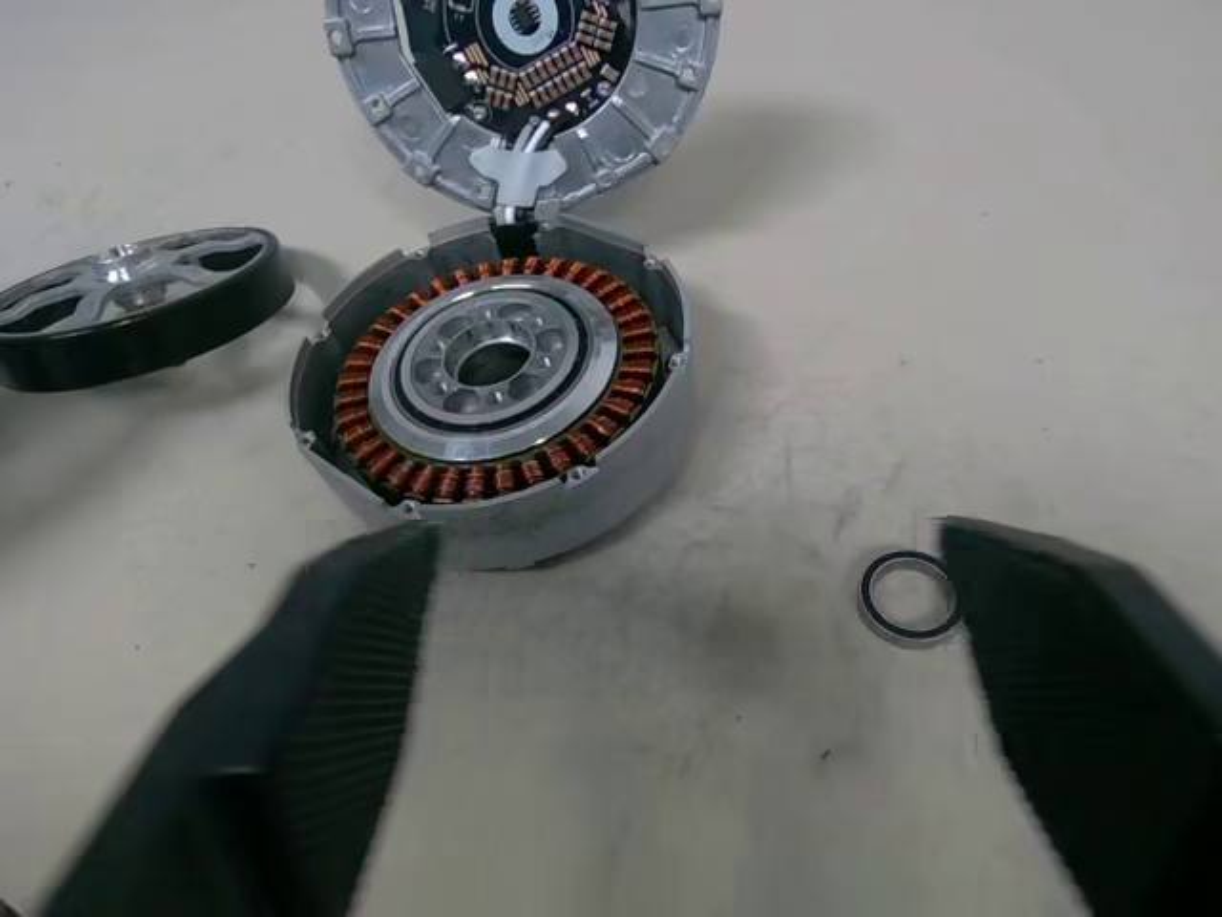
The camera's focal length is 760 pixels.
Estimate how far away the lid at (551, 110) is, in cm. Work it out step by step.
Actual size ~ 8.1 cm
Edge pixels: (365, 110), (694, 110)
Size in pixels = 694 - 365 = 329 px
Depth = focal length * actual size / size in pixels = 760 * 8.1 / 329 = 18.7 cm
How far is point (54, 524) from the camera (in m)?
0.20
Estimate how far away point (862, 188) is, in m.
0.22
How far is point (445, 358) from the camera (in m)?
0.18
